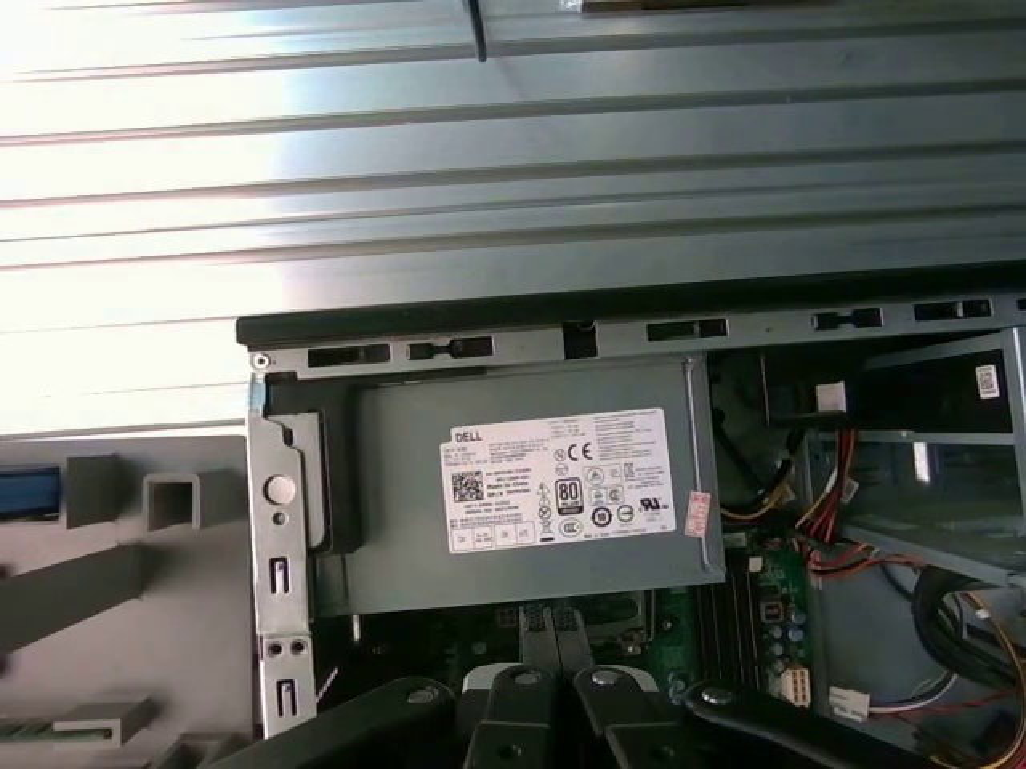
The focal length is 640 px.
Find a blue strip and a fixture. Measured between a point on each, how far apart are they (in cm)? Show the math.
Blue strip: pixel (32, 495), depth: about 30.8 cm
Fixture: pixel (72, 596), depth: about 30.1 cm
Offset in the image plane: about 5.3 cm
Depth offset = 30.8 - 30.1 = 0.7 cm
Total distance = sqrt(offset in the image plane^2 + depth offset^2) = sqrt(5.3^2 + 0.7^2) = 5.3 cm
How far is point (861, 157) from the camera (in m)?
0.390
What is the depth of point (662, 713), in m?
0.098
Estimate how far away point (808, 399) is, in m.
0.224
